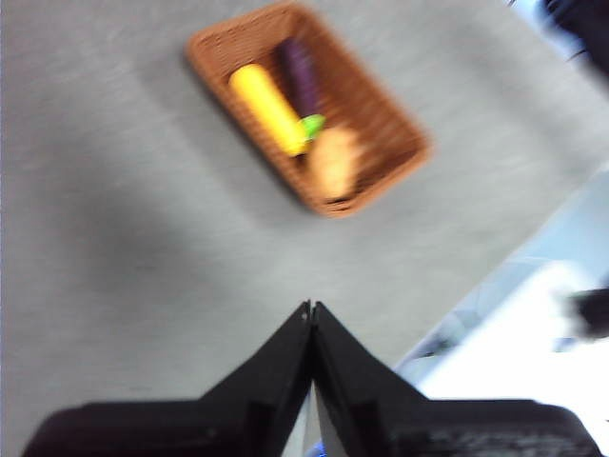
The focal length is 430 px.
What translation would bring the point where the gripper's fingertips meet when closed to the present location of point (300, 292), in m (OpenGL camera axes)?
(-0.013, -0.047, -0.366)

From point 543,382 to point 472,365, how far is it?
92 millimetres

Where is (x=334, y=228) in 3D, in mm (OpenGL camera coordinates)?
(29, 0, -544)

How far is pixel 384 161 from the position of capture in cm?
59.7

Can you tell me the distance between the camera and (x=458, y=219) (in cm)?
59.6

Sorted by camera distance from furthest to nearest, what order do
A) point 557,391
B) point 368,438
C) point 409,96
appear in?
point 409,96
point 557,391
point 368,438

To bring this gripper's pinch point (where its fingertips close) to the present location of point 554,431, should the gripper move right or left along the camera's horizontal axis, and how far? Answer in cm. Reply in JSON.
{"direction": "right", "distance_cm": 2.9}

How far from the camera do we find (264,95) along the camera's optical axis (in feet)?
1.823

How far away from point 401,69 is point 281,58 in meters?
0.202

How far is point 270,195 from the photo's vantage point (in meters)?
0.541

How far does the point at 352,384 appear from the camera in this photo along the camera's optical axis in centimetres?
8.4

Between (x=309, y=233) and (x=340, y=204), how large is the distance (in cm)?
6.4

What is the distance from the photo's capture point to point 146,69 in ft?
1.879

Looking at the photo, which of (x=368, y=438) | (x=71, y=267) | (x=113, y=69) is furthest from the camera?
(x=113, y=69)

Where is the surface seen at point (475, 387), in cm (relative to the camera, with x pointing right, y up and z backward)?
(19.1, -18.5, -50.7)

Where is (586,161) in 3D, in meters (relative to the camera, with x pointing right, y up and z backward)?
(0.446, 0.110, -0.704)

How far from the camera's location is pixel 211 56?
1.821 feet

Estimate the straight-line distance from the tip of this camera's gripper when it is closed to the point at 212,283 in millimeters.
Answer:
366

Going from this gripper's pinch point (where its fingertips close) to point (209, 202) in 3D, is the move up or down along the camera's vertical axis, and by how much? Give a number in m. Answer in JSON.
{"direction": "up", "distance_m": 0.059}

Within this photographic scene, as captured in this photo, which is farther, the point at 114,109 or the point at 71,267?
the point at 114,109

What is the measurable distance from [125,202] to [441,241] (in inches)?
15.57

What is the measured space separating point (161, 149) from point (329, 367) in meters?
0.495

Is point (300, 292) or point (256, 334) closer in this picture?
point (256, 334)

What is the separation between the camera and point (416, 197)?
59.5 cm

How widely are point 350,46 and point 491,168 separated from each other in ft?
0.952

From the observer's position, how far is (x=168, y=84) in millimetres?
572
